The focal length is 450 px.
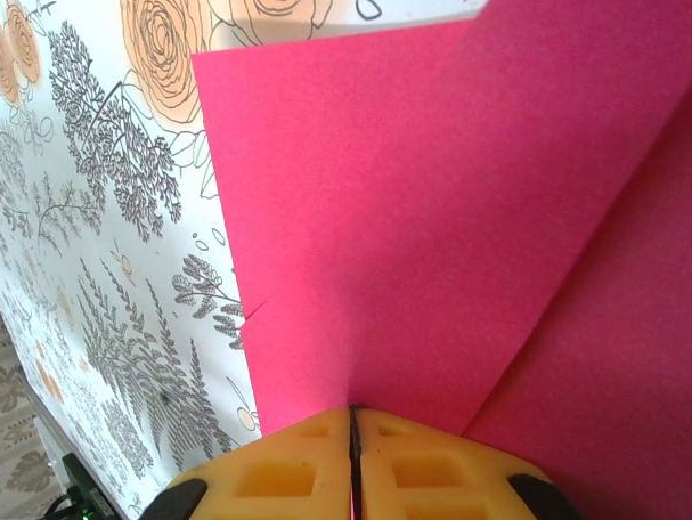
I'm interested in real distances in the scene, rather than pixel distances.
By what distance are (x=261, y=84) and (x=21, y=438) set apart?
74.3cm

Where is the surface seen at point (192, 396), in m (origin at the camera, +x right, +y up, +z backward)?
(-0.055, -0.048, -0.159)

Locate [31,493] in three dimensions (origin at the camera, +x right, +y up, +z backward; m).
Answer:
(-0.448, -0.332, -0.637)

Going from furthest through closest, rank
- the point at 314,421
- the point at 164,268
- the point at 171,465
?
the point at 171,465 → the point at 164,268 → the point at 314,421

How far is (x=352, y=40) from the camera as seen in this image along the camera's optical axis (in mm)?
64

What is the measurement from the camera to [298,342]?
3.82 inches

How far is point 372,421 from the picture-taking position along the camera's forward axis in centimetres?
8.1

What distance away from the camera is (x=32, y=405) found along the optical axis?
1.953 feet

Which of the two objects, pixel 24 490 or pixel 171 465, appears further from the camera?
pixel 24 490

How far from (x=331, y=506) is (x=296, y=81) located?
0.064 m

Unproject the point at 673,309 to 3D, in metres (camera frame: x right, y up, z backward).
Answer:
(0.037, -0.006, -0.050)

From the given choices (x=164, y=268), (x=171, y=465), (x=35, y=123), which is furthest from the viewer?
(x=171, y=465)

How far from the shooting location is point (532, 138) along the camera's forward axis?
5.3cm

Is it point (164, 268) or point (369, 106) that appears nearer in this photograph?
point (369, 106)

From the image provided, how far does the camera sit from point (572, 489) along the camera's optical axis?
66 mm

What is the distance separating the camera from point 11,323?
467mm

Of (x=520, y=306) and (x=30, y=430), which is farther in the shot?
(x=30, y=430)

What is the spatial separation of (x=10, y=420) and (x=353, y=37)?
0.750 m

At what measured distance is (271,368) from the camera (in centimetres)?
10.8

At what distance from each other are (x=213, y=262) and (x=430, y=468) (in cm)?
7.3

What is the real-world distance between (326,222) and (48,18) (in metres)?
0.129

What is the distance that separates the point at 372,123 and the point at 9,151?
0.799 feet

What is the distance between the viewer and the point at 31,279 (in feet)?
1.010
